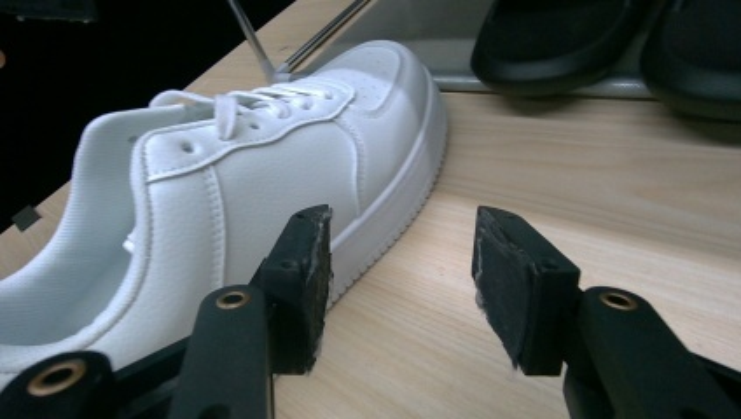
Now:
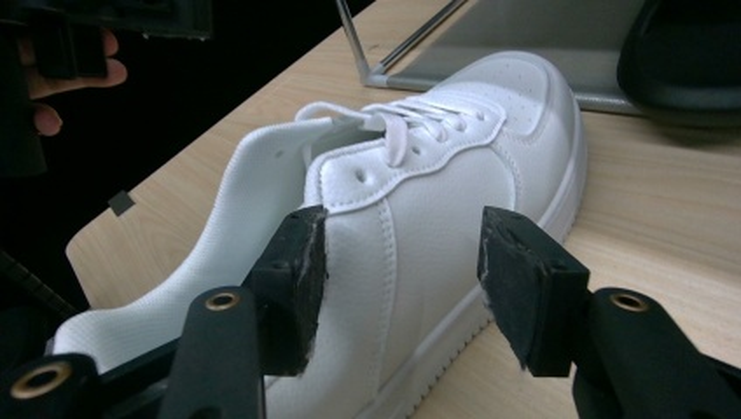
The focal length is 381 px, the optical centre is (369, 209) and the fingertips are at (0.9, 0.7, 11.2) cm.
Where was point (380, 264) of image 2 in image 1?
[206, 223]
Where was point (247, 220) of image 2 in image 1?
[109, 204]
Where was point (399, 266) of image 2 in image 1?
[228, 224]
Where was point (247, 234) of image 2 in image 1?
[111, 219]
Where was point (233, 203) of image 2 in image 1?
[88, 187]
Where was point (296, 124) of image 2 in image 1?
[145, 110]
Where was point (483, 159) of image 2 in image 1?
[325, 132]
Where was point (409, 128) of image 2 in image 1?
[252, 108]
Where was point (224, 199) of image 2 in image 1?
[78, 184]
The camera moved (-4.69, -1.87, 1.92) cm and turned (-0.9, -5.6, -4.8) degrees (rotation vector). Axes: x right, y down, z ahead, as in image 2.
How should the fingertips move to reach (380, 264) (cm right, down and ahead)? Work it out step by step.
In image 1: (206, 223)
Lens distortion: small
With the camera's turn undone = (206, 223) rotated by (0.9, 5.6, 4.8) degrees = (248, 205)
Disparity in x = 248 − 380 = -132 px
Pixels from centre = 248 − 369 = -121 px
Depth = (focal length × move right − pixels from centre × move ahead) / disparity = (381 × (-4.69) − (-121) × 1.92) / (-132) = (-1786.89 − (-232.32)) / (-132) = -1554.57 / (-132) = 11.8 cm
Right of the camera = (x − centre x) × depth / focal length = (380 − 369) × 11.8 / 381 = 0.3 cm
Down from the camera = (y − centre y) × depth / focal length = (264 − 209) × 11.8 / 381 = 1.7 cm
From the fingertips = (right, down, depth) − fingertips = (0.3, 1.7, 11.8) − (0.9, 0.7, 11.2) = (-0.6, 1.0, 0.6) cm
Between the fingers? maybe
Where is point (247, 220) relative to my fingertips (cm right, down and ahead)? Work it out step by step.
In image 1: (109, 204)
Lens distortion: small
With the camera's turn undone = (109, 204) rotated by (0.9, 5.6, 4.8) degrees = (162, 179)
Disparity in x = 162 − 247 = -85 px
Pixels from centre = 162 − 369 = -207 px
Depth = (focal length × move right − pixels from centre × move ahead) / disparity = (381 × (-4.69) − (-207) × 1.92) / (-85) = (-1786.89 − (-397.44)) / (-85) = -1389.45 / (-85) = 16.3 cm
Right of the camera = (x − centre x) × depth / focal length = (247 − 369) × 16.3 / 381 = -5.2 cm
Down from the camera = (y − centre y) × depth / focal length = (220 − 209) × 16.3 / 381 = 0.5 cm
From the fingertips = (right, down, depth) − fingertips = (-5.2, 0.5, 16.3) − (0.9, 0.7, 11.2) = (-6.1, -0.2, 5.1) cm
Between the fingers? no
